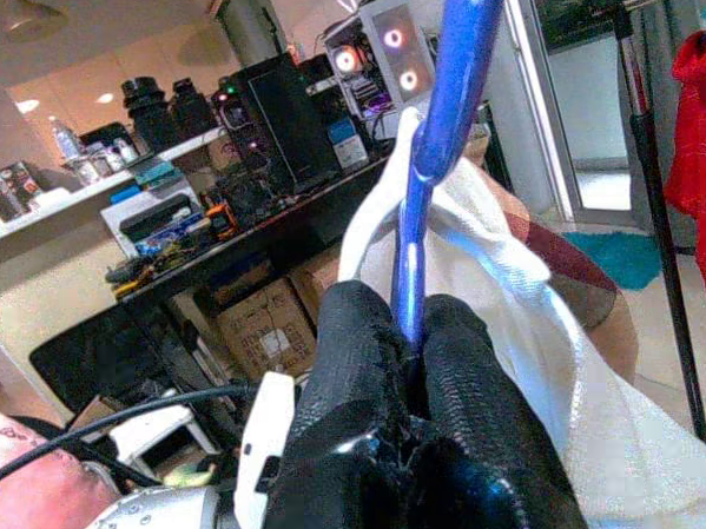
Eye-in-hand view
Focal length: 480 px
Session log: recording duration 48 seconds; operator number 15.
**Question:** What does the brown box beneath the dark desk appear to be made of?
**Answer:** Cardboard

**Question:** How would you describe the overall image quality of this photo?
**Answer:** The image is grainy and somewhat soft, with little fine detail.

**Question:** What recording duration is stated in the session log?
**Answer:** The stated recording duration is 48 seconds.

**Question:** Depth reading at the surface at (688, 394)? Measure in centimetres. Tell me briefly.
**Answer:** That's 83.2 cm.

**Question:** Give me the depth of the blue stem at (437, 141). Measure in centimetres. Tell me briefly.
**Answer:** Its depth is about 7.7 cm.

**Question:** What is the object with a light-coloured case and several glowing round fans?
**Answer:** It is a desktop computer tower.

